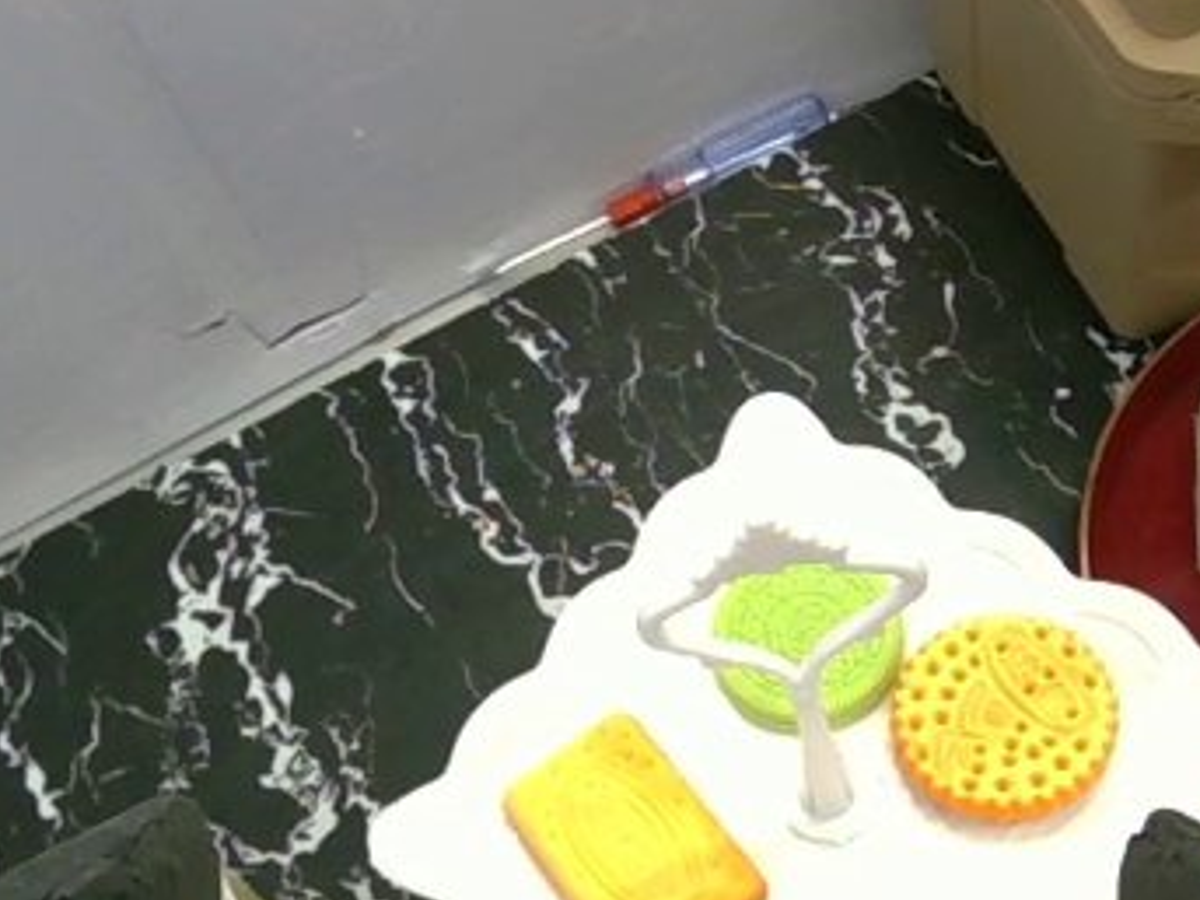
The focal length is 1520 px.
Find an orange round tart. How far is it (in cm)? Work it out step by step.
Location: (1002, 712)
Edge pixels: (893, 719), (1117, 719)
Size in the image = 1117 − 893 = 224 px
True size ≈ 4.6 cm
Depth = focal length × true size ÷ size in the image = 1520 × 4.6 ÷ 224 = 31.2 cm
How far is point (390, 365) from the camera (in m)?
0.727
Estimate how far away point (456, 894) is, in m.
0.324
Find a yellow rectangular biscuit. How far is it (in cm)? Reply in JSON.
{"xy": [631, 852], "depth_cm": 32.3}
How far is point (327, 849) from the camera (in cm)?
62.2
